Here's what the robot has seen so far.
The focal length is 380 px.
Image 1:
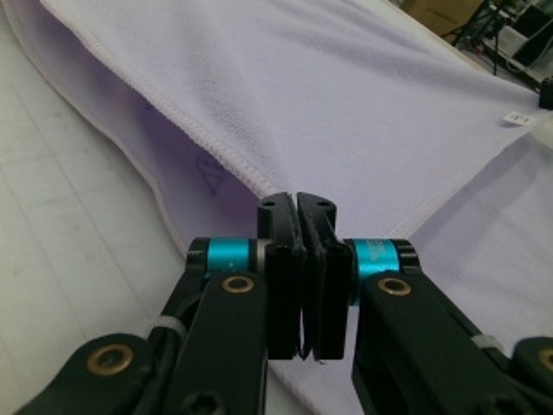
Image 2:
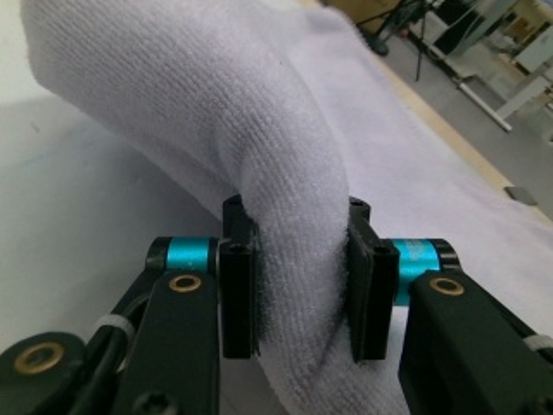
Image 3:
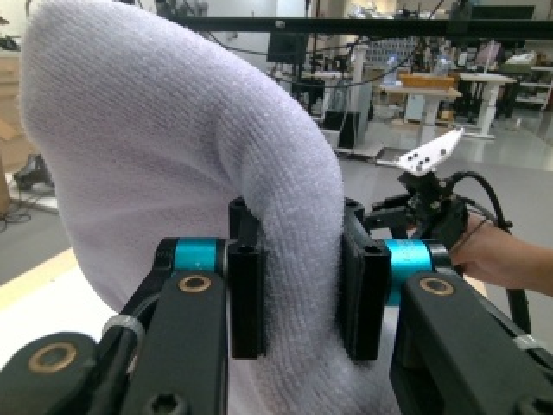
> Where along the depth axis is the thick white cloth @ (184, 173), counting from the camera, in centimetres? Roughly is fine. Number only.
10
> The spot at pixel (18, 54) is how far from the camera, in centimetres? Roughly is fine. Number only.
240
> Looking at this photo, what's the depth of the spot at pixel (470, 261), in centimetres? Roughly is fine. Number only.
42
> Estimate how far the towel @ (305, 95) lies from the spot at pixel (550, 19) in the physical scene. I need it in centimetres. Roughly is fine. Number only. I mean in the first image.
341
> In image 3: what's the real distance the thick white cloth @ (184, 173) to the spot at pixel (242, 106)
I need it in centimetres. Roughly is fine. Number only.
3
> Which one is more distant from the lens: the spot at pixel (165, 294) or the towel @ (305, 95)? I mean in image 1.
towel @ (305, 95)
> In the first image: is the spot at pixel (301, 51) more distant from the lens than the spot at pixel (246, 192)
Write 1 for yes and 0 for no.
1
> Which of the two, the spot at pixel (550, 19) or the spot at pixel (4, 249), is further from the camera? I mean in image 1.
spot at pixel (550, 19)
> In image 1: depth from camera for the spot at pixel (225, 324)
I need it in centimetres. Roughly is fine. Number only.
6
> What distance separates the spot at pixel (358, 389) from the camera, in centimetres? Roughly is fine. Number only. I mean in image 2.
8
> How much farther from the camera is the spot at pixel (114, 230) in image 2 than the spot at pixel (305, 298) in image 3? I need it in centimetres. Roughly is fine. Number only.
4
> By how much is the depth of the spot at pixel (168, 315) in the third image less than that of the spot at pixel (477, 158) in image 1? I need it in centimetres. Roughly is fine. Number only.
19
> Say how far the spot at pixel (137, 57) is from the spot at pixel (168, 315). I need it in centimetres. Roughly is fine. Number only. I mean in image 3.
6
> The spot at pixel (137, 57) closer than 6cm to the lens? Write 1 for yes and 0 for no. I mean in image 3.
0
